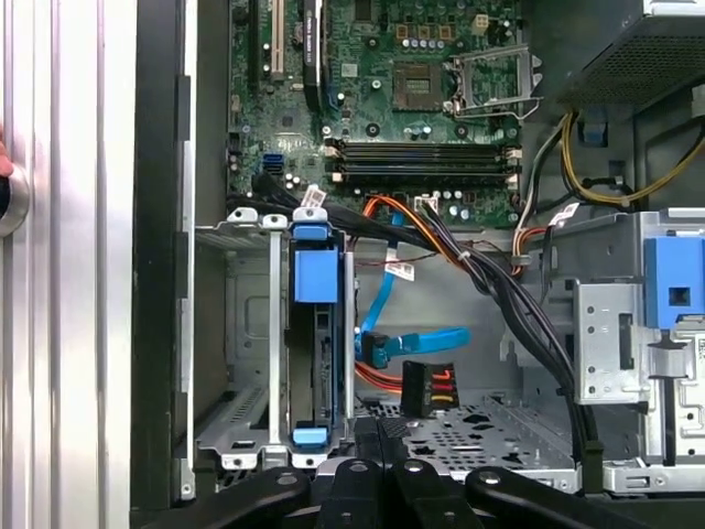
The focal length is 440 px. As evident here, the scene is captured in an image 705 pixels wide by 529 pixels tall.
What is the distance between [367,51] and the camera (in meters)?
0.368

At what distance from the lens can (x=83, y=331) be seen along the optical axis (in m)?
0.372

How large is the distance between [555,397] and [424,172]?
195 millimetres

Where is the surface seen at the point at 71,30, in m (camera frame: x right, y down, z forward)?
(-0.246, -0.211, 0.381)

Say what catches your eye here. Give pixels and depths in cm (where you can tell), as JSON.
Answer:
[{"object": "motherboard", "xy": [419, 99], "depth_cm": 36.6}, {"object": "red-and-yellow power plug", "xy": [426, 387], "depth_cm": 19.4}, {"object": "blue latch", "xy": [672, 282], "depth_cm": 21.1}, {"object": "blue data cable", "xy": [419, 343]}, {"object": "grey metal cage", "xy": [628, 320], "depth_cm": 21.9}]

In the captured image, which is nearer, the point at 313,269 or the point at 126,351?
the point at 313,269

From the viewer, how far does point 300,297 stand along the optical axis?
21.9 centimetres

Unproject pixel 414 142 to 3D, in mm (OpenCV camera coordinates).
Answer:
(53, -104, 360)

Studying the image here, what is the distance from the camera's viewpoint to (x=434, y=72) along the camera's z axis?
0.367 metres

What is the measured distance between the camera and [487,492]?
10.7cm

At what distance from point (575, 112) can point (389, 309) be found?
22.4 centimetres

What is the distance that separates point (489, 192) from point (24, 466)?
17.98 inches

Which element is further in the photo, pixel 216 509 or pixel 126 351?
pixel 126 351

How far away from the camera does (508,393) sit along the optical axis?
377mm

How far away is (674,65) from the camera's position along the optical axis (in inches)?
11.11

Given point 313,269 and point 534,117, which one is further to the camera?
point 534,117

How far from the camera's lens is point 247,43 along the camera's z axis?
363mm

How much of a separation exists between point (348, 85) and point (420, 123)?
6.8 centimetres
